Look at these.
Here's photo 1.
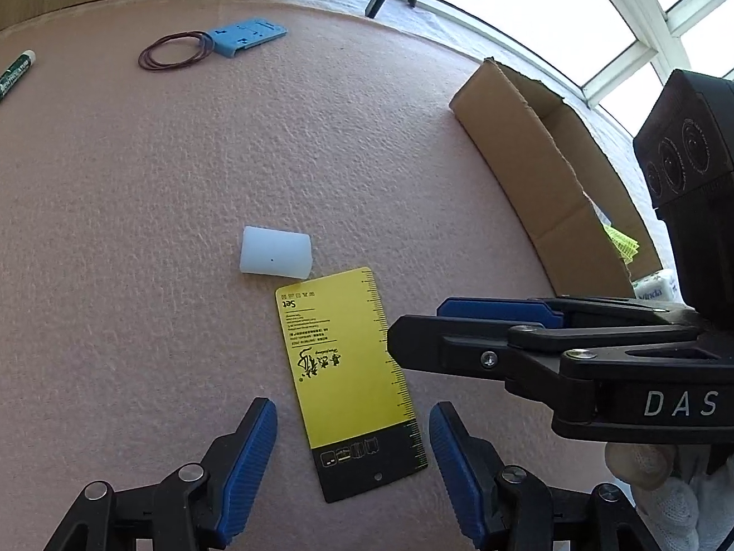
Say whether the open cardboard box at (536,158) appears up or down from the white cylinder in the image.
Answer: up
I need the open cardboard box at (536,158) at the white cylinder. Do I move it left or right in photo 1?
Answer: left
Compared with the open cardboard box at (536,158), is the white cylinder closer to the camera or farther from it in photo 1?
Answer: closer
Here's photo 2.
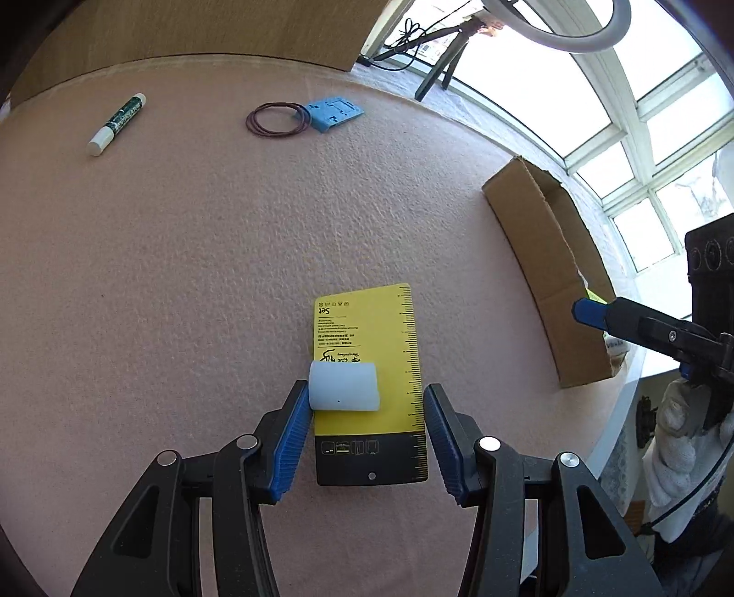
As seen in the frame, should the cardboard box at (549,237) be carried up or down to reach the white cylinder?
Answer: down
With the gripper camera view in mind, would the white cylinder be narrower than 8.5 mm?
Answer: no
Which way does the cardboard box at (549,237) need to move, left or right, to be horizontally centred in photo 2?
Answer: left
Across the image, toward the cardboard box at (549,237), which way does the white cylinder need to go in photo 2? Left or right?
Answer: right
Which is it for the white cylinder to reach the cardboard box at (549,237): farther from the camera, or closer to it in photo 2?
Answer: farther
